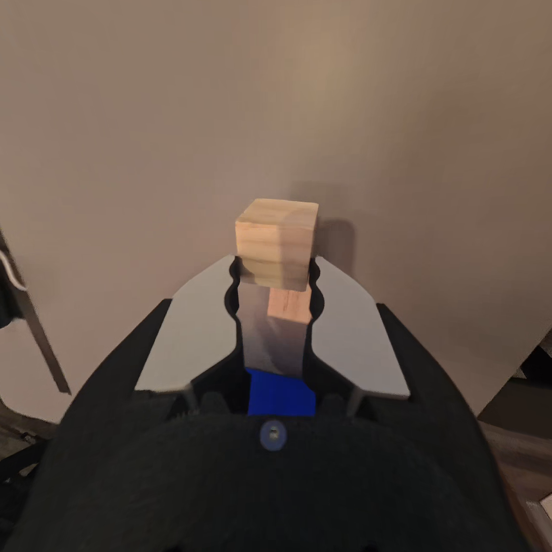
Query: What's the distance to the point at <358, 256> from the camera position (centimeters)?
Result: 21.1 cm.
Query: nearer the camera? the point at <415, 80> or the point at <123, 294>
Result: The point at <415, 80>.
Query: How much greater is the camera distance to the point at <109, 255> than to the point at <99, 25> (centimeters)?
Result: 8.9 cm.
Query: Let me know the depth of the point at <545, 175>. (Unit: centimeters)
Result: 16.2 cm.
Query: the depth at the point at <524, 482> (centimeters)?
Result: 138.6 cm.
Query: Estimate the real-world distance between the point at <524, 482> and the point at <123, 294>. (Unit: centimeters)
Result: 234.5 cm.
